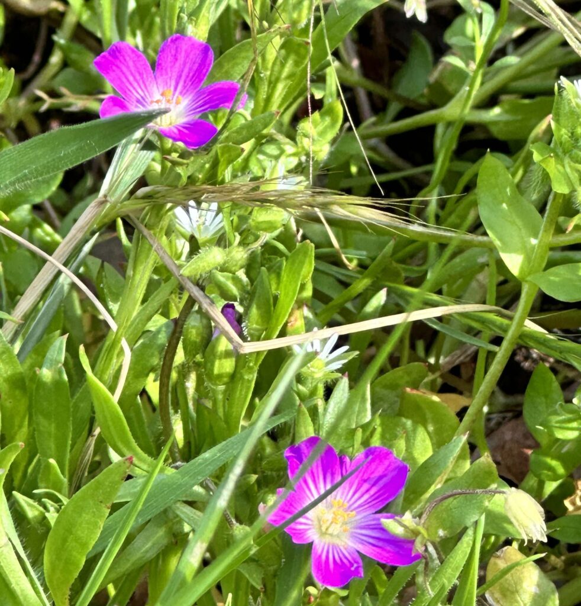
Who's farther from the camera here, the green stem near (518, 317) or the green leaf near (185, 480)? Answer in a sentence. The green stem is more distant.
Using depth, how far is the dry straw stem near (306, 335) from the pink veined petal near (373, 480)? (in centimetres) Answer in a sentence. The distance is about 2.7 centimetres.
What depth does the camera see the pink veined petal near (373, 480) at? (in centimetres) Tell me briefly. Looks like 21.2 centimetres.
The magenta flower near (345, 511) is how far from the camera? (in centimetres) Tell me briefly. About 21.6 centimetres.
